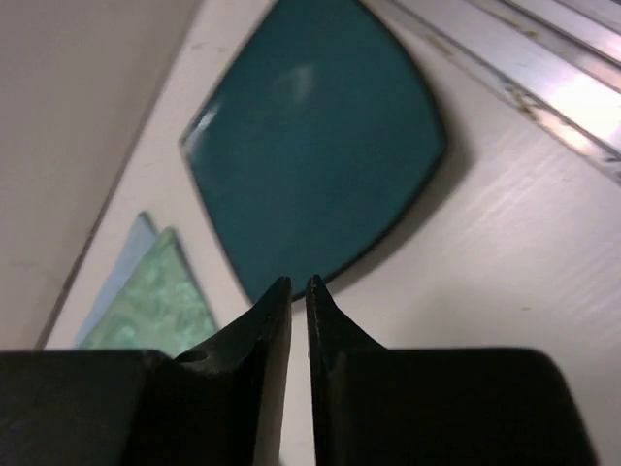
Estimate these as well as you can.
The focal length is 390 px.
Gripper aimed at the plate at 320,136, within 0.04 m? yes
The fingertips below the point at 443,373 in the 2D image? No.
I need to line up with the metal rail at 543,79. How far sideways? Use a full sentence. The arm's lateral step to align the jaws with the metal rail at 543,79 is 0.113 m right.
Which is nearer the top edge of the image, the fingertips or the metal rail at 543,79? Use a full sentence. The metal rail at 543,79 is nearer the top of the image than the fingertips.
